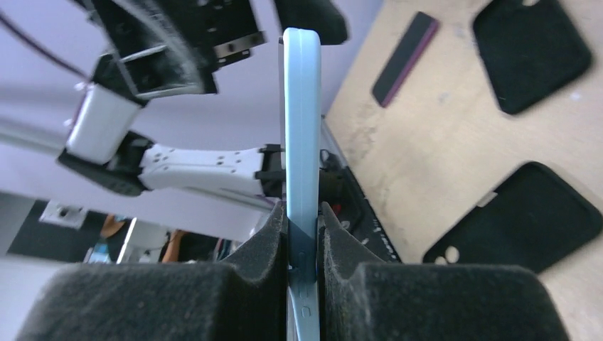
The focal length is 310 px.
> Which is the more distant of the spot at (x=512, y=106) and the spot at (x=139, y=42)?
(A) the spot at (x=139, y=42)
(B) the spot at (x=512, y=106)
(B) the spot at (x=512, y=106)
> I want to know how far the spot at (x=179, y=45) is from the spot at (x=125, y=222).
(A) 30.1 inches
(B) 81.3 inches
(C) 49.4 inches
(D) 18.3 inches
(C) 49.4 inches
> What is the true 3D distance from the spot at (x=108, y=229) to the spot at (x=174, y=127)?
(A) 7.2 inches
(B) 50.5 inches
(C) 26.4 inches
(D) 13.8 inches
(C) 26.4 inches
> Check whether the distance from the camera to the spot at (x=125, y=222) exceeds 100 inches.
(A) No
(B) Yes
(A) No
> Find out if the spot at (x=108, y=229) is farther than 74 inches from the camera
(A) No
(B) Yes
(A) No
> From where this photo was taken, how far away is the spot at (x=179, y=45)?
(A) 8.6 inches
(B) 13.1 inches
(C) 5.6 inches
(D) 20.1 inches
(C) 5.6 inches
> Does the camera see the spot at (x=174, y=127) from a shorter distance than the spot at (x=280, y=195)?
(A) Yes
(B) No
(B) No
